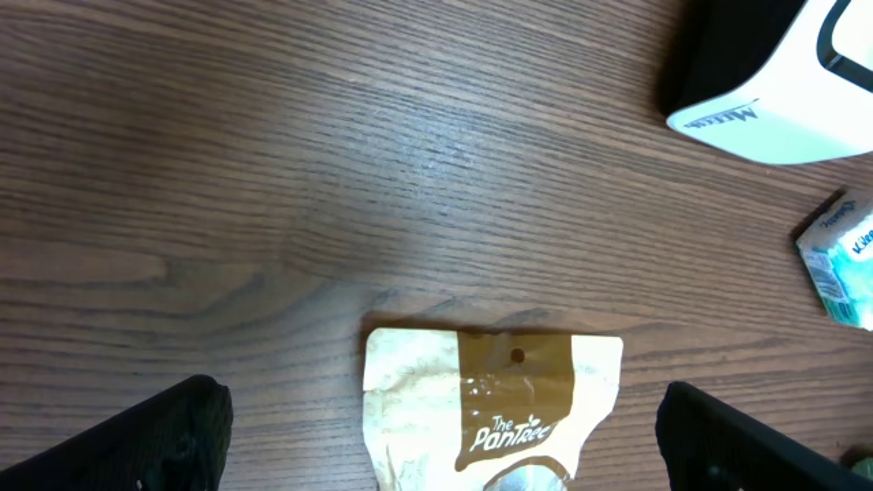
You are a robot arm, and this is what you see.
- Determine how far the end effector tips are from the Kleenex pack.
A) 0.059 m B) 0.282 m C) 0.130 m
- B
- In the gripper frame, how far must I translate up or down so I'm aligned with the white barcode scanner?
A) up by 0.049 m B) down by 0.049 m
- A
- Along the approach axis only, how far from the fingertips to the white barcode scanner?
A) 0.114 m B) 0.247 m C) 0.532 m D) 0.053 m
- A
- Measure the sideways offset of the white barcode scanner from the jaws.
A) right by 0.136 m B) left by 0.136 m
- A
